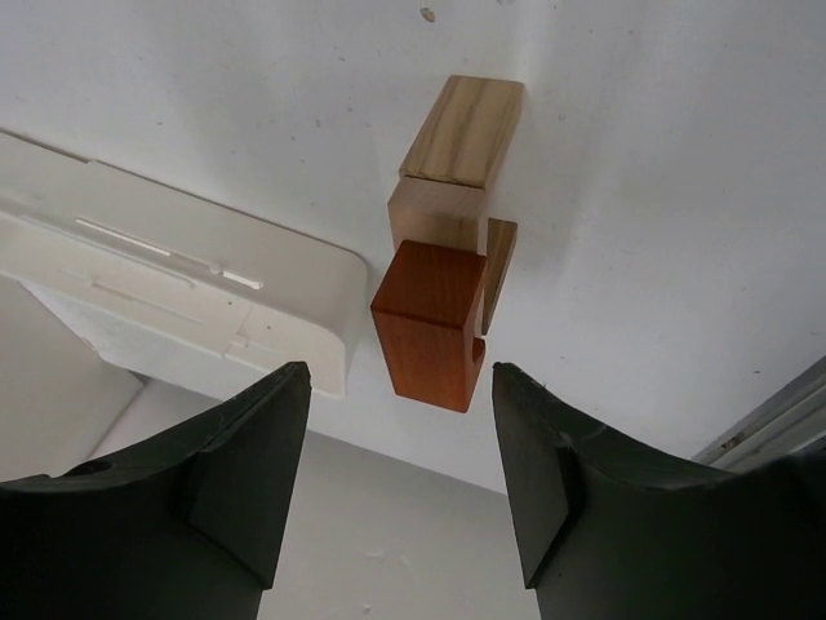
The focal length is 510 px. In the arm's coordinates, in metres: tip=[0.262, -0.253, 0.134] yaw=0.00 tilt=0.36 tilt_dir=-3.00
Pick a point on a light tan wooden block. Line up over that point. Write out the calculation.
Light tan wooden block: pixel (466, 134)
Spot straight below the gripper: (413, 335)
Error right in the picture: about -0.005 m (as if seen from straight overhead; perspective puts the point's pixel right of the landing spot)
Error up in the picture: about 0.028 m
Picture right, in the arm's axes = (cos(yaw), sin(yaw)) = (cos(0.00), sin(0.00)) = (1.000, 0.000)
Picture up, in the arm's axes = (-sin(yaw), cos(yaw)) = (0.000, 1.000)
Move = error right * picture right + error up * picture up = -0.005 * (1.000, 0.000) + 0.028 * (0.000, 1.000) = (-0.005, 0.028) m
Target = tip + move = (0.262, -0.253) + (-0.005, 0.028) = (0.257, -0.225) m
Length of the move = sqrt((-0.005)^2 + 0.028^2) = 0.028 m
Lined up already (within 0.02 m)? 0.028 >= 0.02, so no
